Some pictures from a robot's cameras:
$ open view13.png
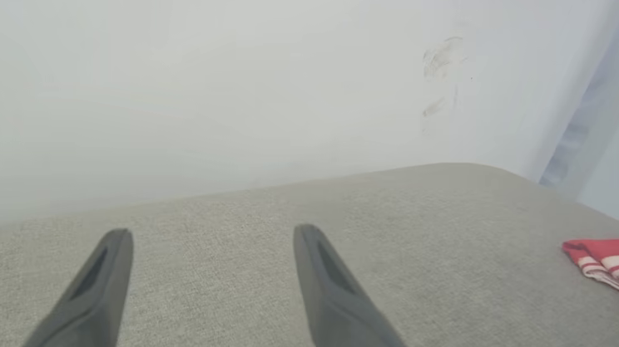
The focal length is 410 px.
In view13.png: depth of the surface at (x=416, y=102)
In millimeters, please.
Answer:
around 763 millimetres
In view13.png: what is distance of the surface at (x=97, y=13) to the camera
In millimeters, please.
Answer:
around 420 millimetres
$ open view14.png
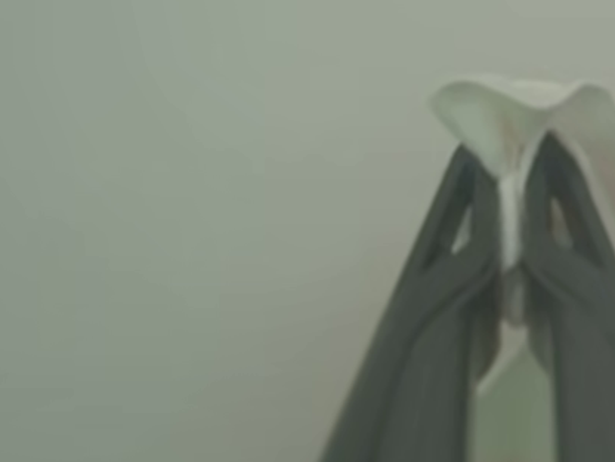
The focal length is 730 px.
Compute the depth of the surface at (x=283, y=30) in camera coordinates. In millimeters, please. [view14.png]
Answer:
around 225 millimetres
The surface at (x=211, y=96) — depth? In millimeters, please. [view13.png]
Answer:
around 537 millimetres
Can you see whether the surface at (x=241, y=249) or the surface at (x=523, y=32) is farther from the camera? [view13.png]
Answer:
the surface at (x=523, y=32)
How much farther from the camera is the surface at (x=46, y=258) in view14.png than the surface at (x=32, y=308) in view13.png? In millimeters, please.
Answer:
59 millimetres
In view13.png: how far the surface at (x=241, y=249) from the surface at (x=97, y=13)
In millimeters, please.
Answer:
around 311 millimetres
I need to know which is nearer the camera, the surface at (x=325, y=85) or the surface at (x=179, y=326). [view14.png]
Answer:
the surface at (x=325, y=85)
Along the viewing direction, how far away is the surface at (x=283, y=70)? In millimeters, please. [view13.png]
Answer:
around 584 millimetres
